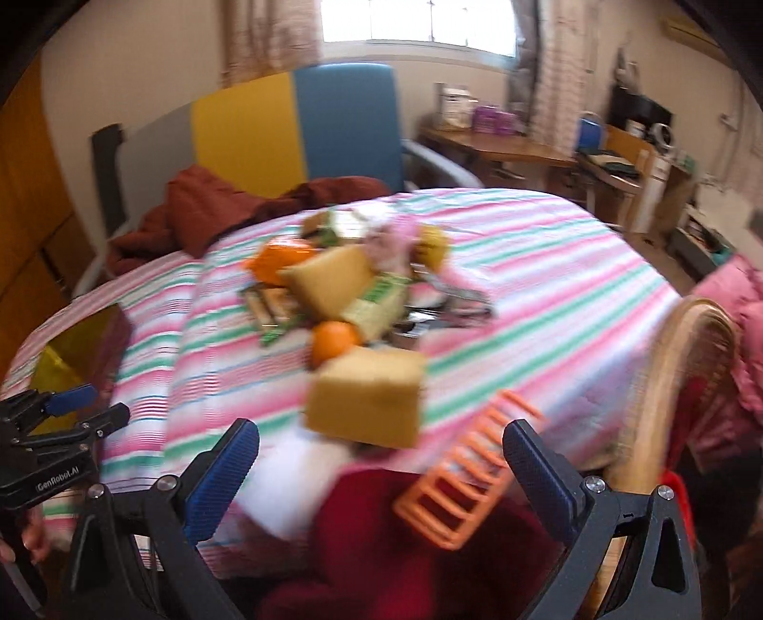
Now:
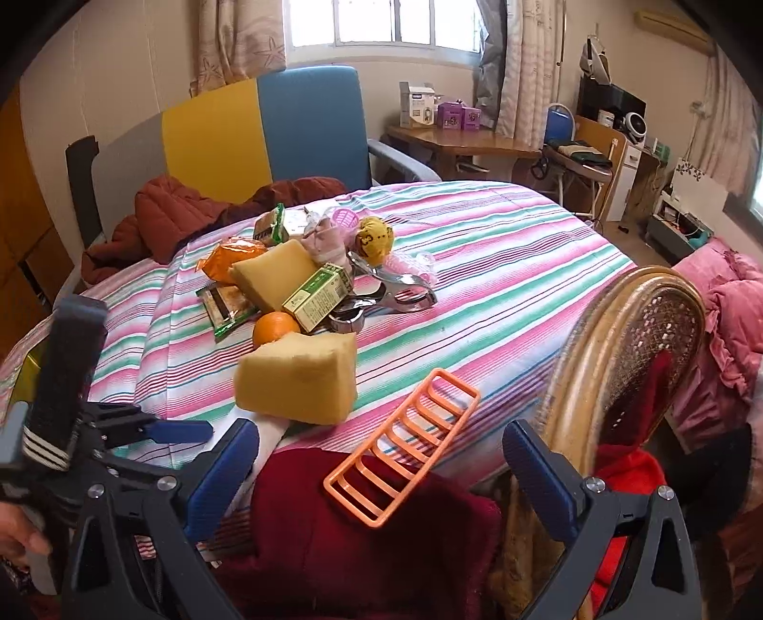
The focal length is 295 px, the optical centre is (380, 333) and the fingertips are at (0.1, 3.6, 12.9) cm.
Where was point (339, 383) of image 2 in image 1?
[417, 407]
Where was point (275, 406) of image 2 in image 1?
[349, 430]
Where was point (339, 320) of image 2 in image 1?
[398, 333]
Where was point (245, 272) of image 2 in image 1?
[302, 276]
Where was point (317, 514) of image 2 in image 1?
[385, 536]
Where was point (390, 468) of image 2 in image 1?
[458, 489]
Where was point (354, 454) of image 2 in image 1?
[424, 476]
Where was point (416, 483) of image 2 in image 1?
[489, 505]
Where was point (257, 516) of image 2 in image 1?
[321, 539]
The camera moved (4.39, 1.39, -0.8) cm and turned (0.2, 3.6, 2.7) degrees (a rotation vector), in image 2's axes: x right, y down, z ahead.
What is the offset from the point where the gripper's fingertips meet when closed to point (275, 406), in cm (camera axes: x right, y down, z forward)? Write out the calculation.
In image 1: (349, 430)
Lens distortion: too large to triangulate
Depth by eye ≈ 20.7 cm
Right of the camera ≈ -7.9 cm
Down from the camera ≈ 5.5 cm
From the fingertips = (right, down, depth) - fingertips = (-7.9, 5.5, 20.7) - (0.1, 3.6, 12.9) = (-8.0, 1.9, 7.8) cm
Would the fingertips close on that exact spot? no
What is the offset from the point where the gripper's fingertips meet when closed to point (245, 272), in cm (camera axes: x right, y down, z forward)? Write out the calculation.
In image 1: (302, 276)
Lens distortion: too large to triangulate
Depth by eye ≈ 27.4 cm
Right of the camera ≈ -13.8 cm
Down from the camera ≈ -6.3 cm
From the fingertips = (right, down, depth) - fingertips = (-13.8, -6.3, 27.4) - (0.1, 3.6, 12.9) = (-13.9, -9.9, 14.5) cm
Would the fingertips close on that exact spot? no
